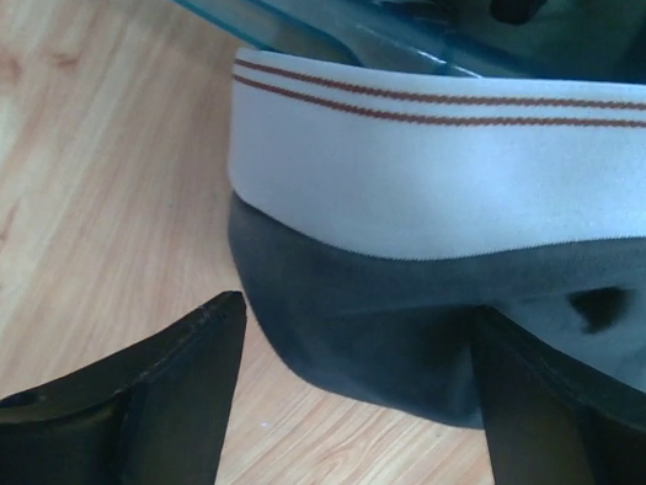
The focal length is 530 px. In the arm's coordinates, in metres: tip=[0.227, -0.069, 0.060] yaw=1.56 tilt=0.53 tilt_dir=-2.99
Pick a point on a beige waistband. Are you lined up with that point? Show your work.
Beige waistband: at (543, 176)
Going straight down, the gripper lands at: (357, 309)
Gap right in the picture ≈ 0.035 m
Gap up in the picture ≈ 0.048 m
Picture right, in the arm's axes = (cos(yaw), sin(yaw)) = (cos(1.56), sin(1.56)) = (0.011, 1.000)
Picture up, in the arm's axes = (-sin(yaw), cos(yaw)) = (-1.000, 0.011)
Move = gap right · picture right + gap up · picture up = 0.035 · (0.011, 1.000) + 0.048 · (-1.000, 0.011) = (-0.048, 0.036) m
Target = tip + move = (0.227, -0.069) + (-0.048, 0.036) = (0.179, -0.033) m
Length of the move = √((-0.048)² + 0.036²) = 0.060 m
Lined up (within 0.02 m)? 0.060 ≥ 0.02, so no
